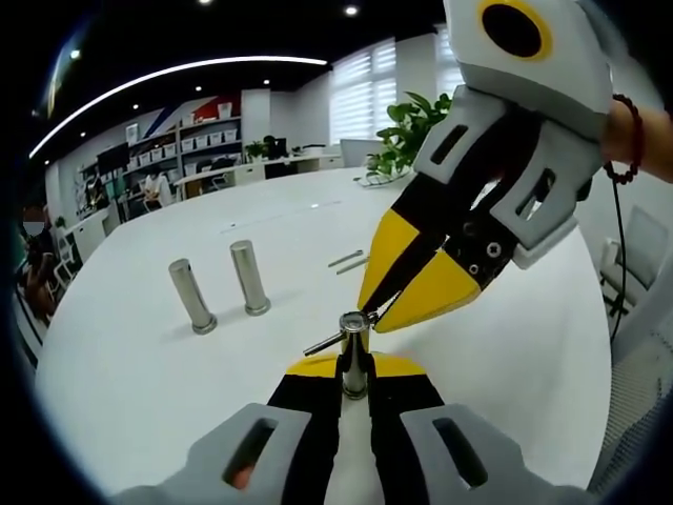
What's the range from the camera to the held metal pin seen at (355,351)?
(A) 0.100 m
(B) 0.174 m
A
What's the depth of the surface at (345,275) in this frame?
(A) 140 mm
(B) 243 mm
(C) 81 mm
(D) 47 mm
B
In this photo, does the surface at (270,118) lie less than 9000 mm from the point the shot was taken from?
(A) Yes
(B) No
A
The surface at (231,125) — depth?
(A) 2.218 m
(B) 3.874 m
B
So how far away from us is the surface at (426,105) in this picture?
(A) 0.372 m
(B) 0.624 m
B
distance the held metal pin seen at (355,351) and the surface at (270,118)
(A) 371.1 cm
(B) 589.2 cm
B
